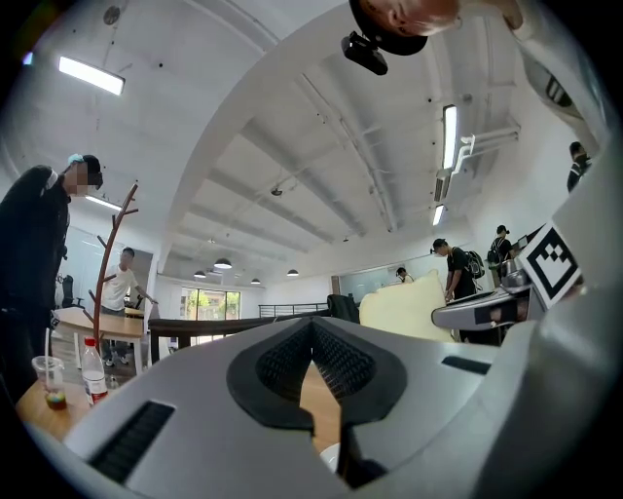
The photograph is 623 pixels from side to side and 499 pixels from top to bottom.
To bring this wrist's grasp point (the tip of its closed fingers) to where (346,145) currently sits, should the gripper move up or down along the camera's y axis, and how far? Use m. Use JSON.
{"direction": "up", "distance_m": 1.725}

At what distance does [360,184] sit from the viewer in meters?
3.254

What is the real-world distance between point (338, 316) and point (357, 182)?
2.999 metres

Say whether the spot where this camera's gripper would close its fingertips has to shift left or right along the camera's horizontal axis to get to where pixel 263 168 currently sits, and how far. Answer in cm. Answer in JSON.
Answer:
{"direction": "left", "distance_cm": 95.3}

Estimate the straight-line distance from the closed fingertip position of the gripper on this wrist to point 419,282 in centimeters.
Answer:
15.8

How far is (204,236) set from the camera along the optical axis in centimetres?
445.3

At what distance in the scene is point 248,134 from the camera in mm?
1912

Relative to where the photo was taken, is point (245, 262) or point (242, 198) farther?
point (245, 262)

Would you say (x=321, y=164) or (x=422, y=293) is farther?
(x=321, y=164)

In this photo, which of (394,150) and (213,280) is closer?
(394,150)

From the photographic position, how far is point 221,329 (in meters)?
0.650

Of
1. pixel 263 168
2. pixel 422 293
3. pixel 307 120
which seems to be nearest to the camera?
pixel 422 293

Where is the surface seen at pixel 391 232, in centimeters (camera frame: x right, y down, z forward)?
(311.0, -56.8, 513.7)

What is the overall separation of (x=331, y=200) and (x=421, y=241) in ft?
11.851

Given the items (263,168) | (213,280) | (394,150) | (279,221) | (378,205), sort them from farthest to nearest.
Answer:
(213,280)
(279,221)
(378,205)
(263,168)
(394,150)

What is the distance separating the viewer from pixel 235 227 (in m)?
4.267

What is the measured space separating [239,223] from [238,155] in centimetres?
245.0

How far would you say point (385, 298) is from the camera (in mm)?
199

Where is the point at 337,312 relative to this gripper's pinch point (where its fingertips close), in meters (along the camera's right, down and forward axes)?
(0.262, 0.585, 1.250)

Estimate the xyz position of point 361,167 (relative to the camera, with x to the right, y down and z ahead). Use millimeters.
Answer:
(949, -1472, 2416)

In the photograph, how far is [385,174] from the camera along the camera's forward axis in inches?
110.47

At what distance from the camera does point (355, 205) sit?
4.059m

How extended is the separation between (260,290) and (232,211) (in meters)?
4.024

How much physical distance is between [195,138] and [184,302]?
694.7cm

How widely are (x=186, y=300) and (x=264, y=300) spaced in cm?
348.9

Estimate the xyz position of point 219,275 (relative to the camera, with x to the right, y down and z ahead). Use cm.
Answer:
(-396.3, 122.9, 581.0)

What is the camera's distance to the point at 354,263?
215.61 inches
